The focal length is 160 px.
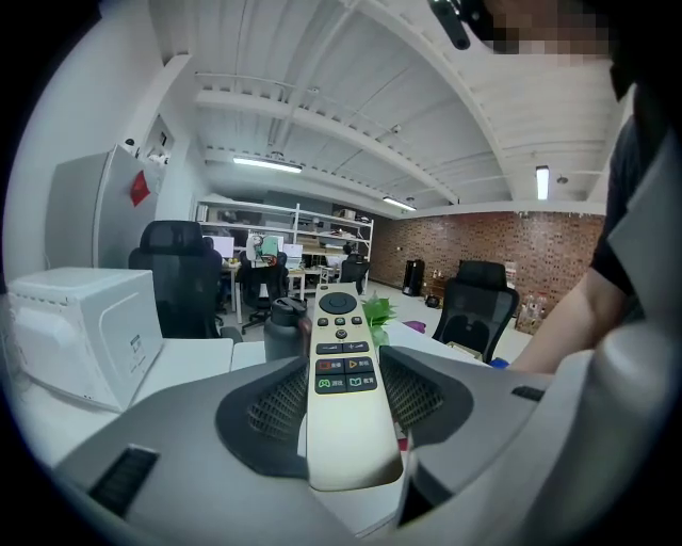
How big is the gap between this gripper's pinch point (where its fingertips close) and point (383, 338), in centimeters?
40.2

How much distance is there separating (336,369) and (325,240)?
359.7 centimetres

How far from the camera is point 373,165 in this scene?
2.84m

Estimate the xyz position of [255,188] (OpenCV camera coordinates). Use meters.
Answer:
(-2.048, -1.929, 3.239)

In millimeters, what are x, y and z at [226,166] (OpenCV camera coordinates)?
(-2338, -2087, 2470)

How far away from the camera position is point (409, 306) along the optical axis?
351.3 centimetres

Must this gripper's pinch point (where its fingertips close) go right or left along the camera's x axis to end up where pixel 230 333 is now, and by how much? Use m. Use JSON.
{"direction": "left", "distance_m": 0.501}

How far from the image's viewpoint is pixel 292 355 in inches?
14.22

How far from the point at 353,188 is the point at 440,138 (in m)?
2.29

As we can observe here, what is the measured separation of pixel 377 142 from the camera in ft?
6.78

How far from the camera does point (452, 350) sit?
0.57m

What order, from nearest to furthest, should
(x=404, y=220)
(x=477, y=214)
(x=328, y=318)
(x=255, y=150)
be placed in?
(x=328, y=318)
(x=255, y=150)
(x=477, y=214)
(x=404, y=220)

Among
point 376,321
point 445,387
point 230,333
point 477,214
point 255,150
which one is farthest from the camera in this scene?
point 477,214

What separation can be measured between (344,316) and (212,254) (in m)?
0.92

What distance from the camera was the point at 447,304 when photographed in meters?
1.04

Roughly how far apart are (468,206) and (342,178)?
3.33m

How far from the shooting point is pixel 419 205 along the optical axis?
4472 millimetres

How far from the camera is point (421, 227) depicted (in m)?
4.64

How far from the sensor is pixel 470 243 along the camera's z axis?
3471mm

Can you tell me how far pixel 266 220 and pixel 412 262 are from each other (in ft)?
14.06

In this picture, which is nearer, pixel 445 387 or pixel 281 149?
pixel 445 387

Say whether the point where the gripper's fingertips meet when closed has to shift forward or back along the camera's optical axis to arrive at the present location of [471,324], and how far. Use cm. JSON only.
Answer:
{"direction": "forward", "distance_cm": 77.2}

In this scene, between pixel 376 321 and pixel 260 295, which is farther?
pixel 260 295

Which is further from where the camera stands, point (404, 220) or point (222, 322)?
point (404, 220)

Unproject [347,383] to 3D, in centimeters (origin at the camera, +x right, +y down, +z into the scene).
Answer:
(0.3, 7.1, 8.9)

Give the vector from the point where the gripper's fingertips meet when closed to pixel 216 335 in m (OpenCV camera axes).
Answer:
(-0.693, 0.298, 0.598)

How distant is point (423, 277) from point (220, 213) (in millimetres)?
5243
